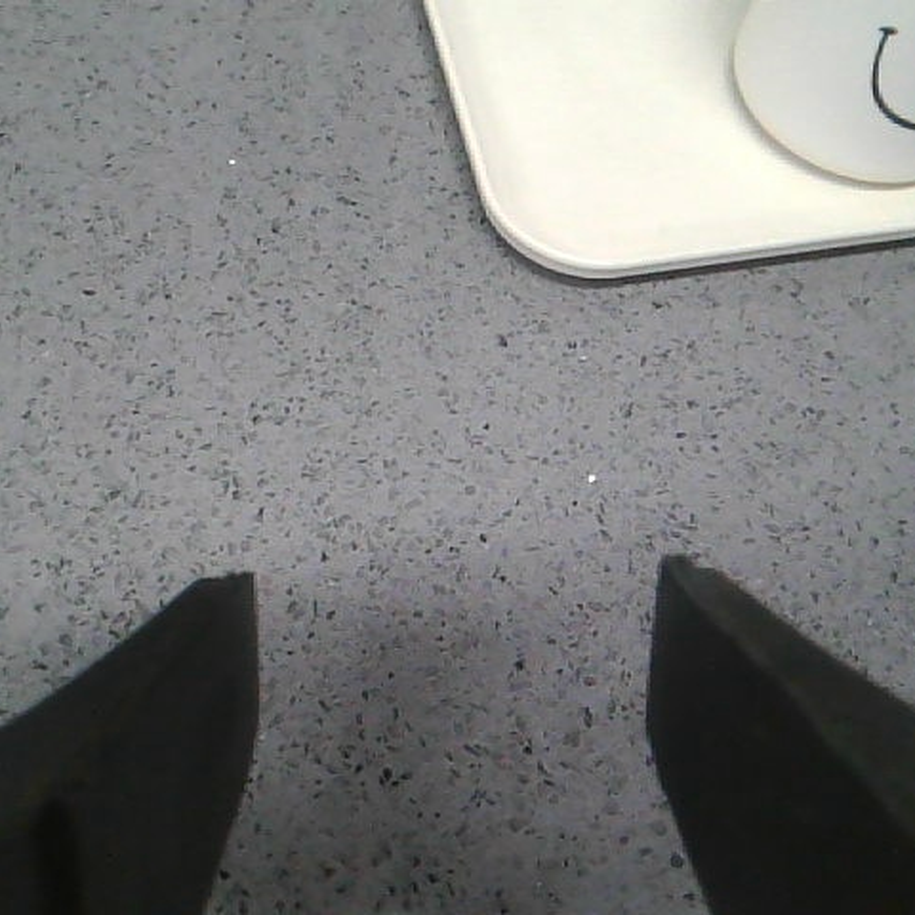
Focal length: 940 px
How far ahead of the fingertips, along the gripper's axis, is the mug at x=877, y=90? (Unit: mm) Around 196 millimeters
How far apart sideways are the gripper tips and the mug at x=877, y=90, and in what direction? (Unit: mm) 127 millimeters to the right
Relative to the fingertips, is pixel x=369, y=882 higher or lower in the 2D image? Lower
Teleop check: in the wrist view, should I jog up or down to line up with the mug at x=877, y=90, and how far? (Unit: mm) 64 millimeters up
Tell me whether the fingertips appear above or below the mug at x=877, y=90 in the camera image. Below
